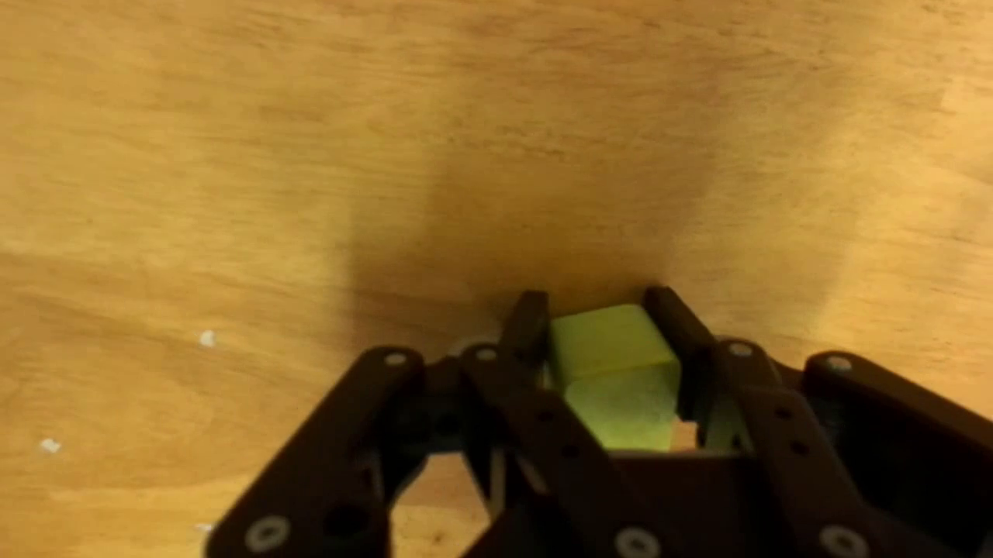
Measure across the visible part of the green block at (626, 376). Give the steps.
Real size ≈ 3.1 cm
Endpoints: (550, 374), (679, 378)
Size in pixels = √((679 − 550)² + (378 − 374)²) = 129 px
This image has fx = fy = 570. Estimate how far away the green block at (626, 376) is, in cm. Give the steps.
Distance from the camera = focal length × real size ÷ size in pixels = 570 × 3.1 ÷ 129 = 13.7 cm
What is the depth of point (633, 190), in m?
0.15
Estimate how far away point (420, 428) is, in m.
0.10
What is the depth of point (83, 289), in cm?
14.8
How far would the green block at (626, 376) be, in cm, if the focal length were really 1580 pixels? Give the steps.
Distance from the camera = focal length × real size ÷ size in pixels = 1580 × 3.1 ÷ 129 = 38.0 cm
